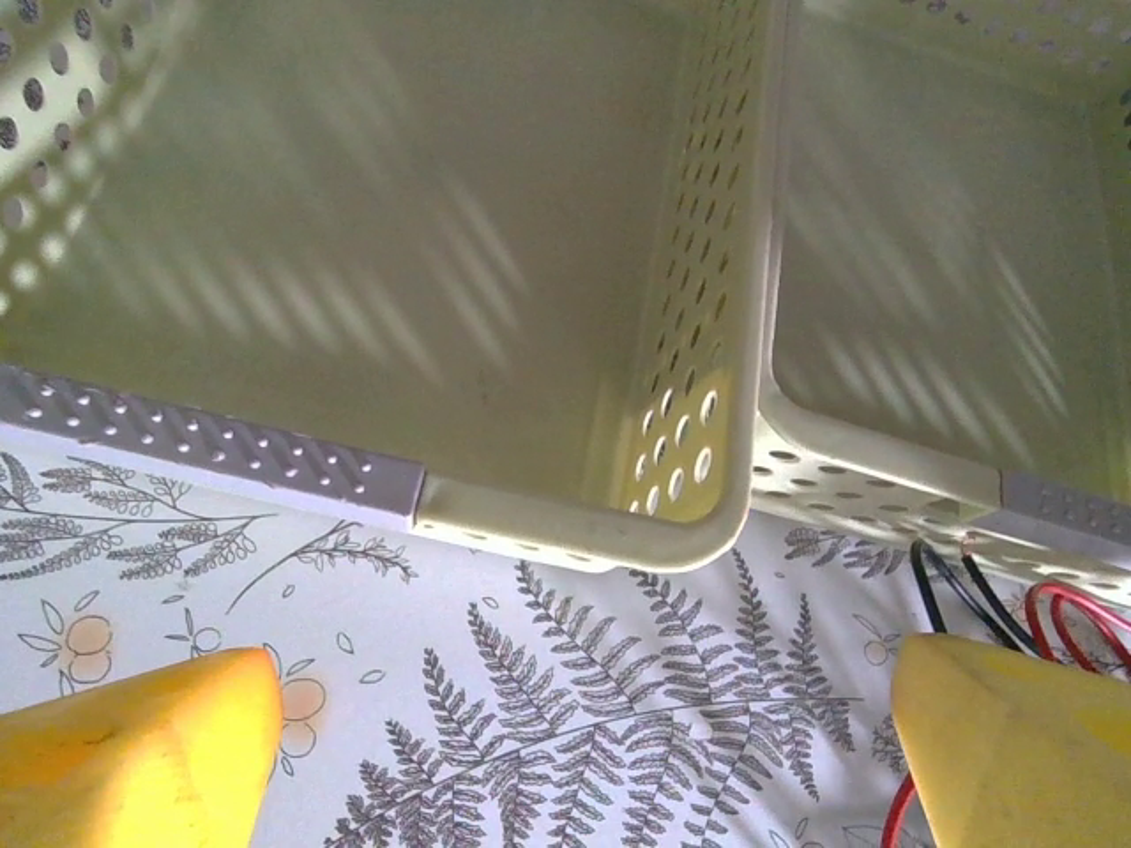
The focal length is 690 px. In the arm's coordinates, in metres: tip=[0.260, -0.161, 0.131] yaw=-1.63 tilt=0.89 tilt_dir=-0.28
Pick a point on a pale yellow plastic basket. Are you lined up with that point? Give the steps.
Pale yellow plastic basket: pixel (944, 401)
Spot straight below the gripper: (481, 702)
Gap right in the picture ≈ 0.174 m
Gap up in the picture ≈ 0.106 m
Picture right, in the arm's axes = (cos(yaw), sin(yaw)) = (cos(-1.63), sin(-1.63)) = (-0.059, -0.998)
Picture up, in the arm's axes = (-sin(yaw), cos(yaw)) = (0.998, -0.059)
Move = gap right · picture right + gap up · picture up = 0.174 · (-0.059, -0.998) + 0.106 · (0.998, -0.059) = (0.096, -0.180) m
Target = tip + move = (0.260, -0.161) + (0.096, -0.180) = (0.356, -0.341) m
Distance to move = √(0.096² + (-0.180)²) = 0.204 m
Lined up (within 0.02 m)? 0.204 ≥ 0.02, so no
